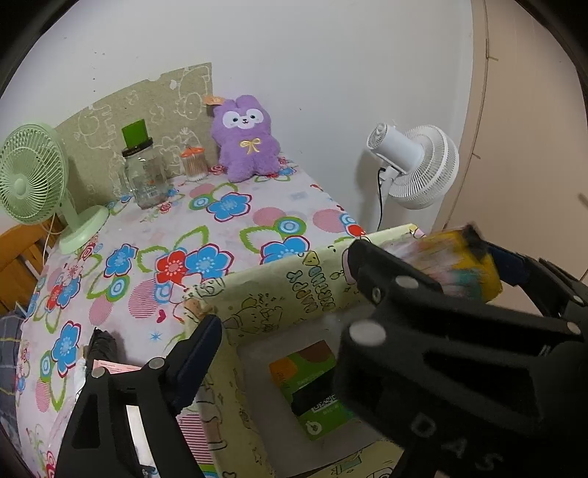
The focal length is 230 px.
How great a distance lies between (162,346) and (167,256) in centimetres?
14.6

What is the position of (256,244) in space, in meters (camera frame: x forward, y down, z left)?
(0.314, -0.017, 0.056)

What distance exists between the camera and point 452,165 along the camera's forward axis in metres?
0.472

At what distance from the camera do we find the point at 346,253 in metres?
0.167

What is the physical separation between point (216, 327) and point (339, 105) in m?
0.682

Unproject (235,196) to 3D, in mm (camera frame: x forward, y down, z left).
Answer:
(409, -114, 115)

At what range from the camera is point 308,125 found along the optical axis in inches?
22.42

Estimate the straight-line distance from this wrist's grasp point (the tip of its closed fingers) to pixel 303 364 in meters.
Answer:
0.059

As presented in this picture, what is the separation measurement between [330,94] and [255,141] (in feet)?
0.996

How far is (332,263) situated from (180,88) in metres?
0.543

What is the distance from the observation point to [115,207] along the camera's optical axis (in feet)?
1.407

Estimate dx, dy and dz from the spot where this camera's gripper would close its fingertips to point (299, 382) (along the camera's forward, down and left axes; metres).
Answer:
(0.022, 0.060, -0.002)

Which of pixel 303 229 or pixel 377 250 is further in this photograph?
pixel 303 229

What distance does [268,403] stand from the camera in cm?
16.1

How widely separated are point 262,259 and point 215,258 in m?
0.068

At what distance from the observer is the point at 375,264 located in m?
0.084

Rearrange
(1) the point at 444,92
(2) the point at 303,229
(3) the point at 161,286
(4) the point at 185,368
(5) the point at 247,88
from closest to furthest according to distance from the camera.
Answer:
(4) the point at 185,368 < (3) the point at 161,286 < (2) the point at 303,229 < (5) the point at 247,88 < (1) the point at 444,92

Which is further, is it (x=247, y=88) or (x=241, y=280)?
(x=247, y=88)

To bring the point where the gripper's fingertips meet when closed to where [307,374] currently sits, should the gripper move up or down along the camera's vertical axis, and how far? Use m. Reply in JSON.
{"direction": "down", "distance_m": 0.055}

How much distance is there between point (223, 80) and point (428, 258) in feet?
1.882

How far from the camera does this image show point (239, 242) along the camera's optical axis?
1.041ft

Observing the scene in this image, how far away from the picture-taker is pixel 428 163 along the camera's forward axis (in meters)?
0.519

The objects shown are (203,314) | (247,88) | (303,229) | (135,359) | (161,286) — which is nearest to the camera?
(203,314)

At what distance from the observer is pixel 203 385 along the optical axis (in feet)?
0.310

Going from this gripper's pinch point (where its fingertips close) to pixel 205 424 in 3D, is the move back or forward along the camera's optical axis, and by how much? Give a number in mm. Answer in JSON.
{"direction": "back", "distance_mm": 51}

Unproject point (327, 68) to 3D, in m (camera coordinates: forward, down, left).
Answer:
(0.458, -0.521, -0.085)

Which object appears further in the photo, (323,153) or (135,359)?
(323,153)
